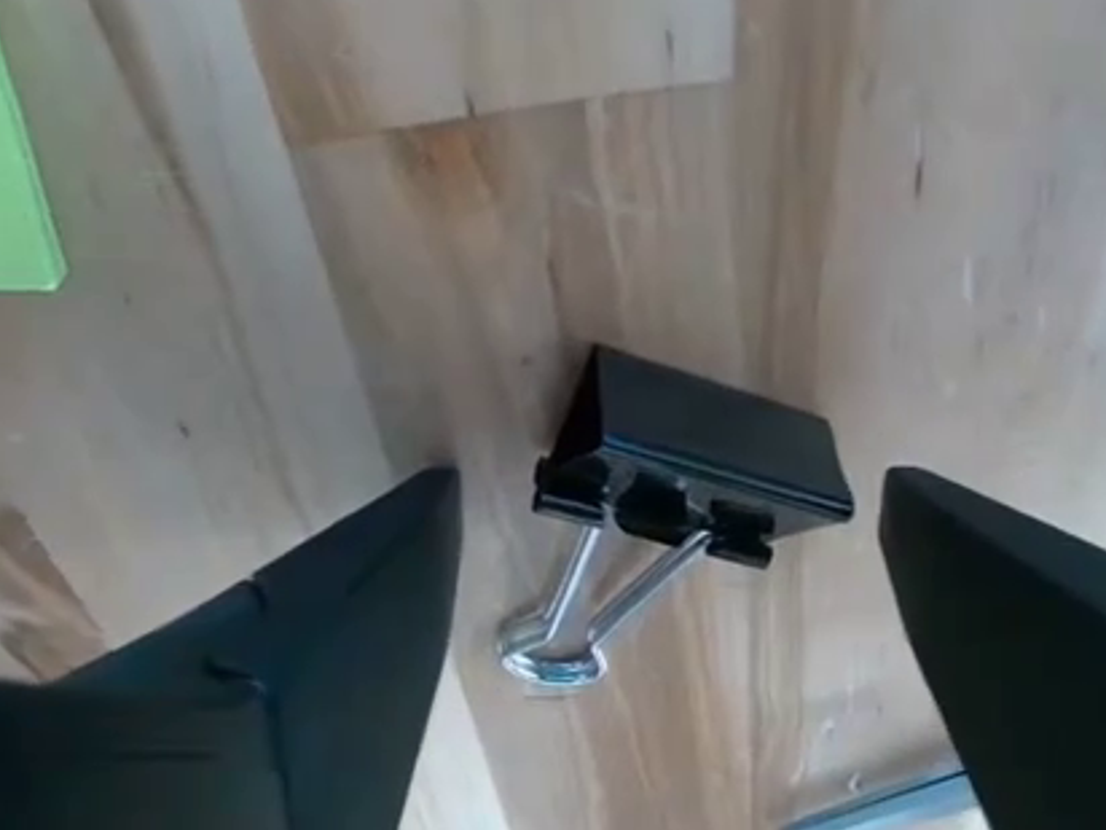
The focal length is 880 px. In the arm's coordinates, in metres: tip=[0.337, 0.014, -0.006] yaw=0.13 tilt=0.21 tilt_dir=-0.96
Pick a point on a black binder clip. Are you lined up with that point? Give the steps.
Black binder clip: pixel (693, 484)
Where the gripper would land: (686, 500)
Offset right in the image ≈ -0.001 m
Offset up in the image ≈ 0.010 m
Image right, in the arm's axes = (cos(yaw), sin(yaw)) = (cos(0.13), sin(0.13)) = (0.992, 0.130)
Image up, in the arm's axes = (-sin(yaw), cos(yaw)) = (-0.130, 0.992)
Move = offset right · image right + offset up · image up = -0.001 · (0.992, 0.130) + 0.010 · (-0.130, 0.992) = (-0.002, 0.010) m
Target = tip + move = (0.337, 0.014) + (-0.002, 0.010) = (0.335, 0.024) m
Distance to move = √((-0.002)² + 0.010²) = 0.010 m
Lined up (within 0.02 m)? 0.010 < 0.02, so yes
